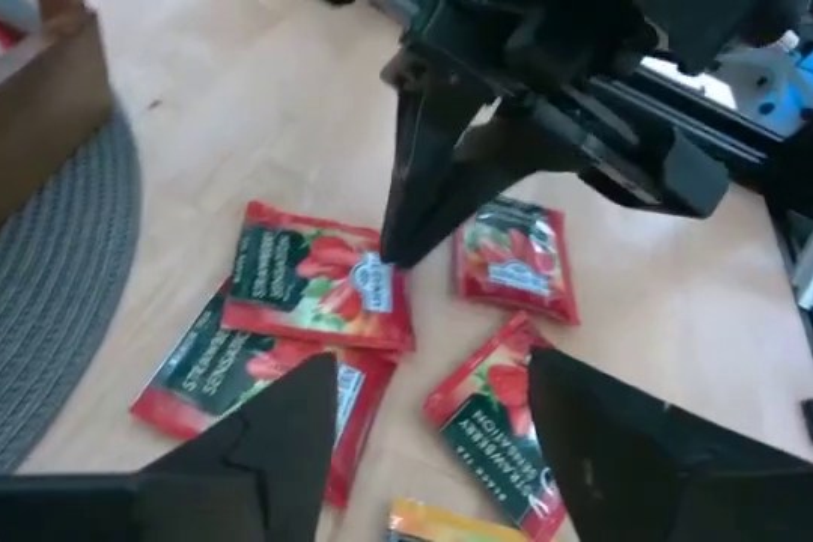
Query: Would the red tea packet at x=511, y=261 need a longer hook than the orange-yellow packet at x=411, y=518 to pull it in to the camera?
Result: yes
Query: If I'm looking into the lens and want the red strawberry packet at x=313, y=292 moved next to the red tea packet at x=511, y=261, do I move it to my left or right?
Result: left
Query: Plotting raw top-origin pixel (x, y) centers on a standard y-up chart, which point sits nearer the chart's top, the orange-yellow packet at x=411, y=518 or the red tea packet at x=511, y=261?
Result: the orange-yellow packet
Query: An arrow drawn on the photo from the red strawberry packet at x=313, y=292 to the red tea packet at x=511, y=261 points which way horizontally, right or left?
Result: right
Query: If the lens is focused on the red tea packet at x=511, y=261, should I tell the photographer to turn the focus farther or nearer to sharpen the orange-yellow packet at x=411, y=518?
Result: nearer
